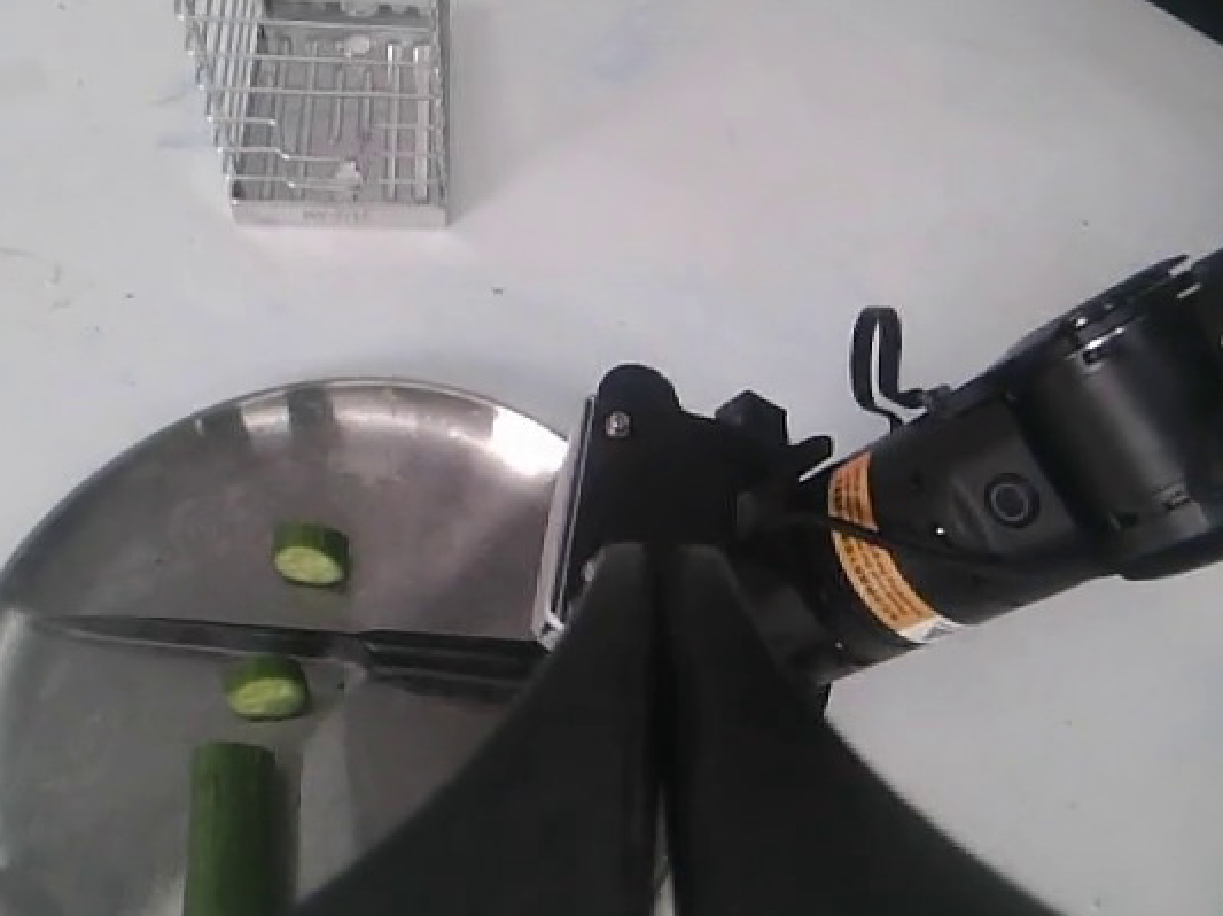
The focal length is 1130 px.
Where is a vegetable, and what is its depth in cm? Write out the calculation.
Position in the image: (232, 859)
Edge pixels: (189, 834), (278, 839)
Size in pixels = sqrt((278 - 189)^2 + (839 - 834)^2) = 89 px
Physical size ≈ 2.8 cm
Depth = focal length * physical size / size in pixels = 1130 * 2.8 / 89 = 35.6 cm
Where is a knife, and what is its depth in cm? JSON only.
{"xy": [483, 666], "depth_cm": 41.3}
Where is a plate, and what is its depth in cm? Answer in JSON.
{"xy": [65, 735], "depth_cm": 38.9}
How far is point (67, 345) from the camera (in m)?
0.49
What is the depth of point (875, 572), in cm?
28.3
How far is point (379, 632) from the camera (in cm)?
42.0
